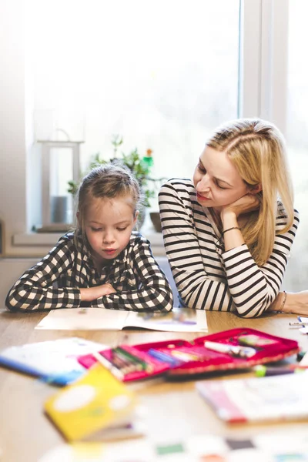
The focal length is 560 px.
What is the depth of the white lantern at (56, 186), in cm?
239.1
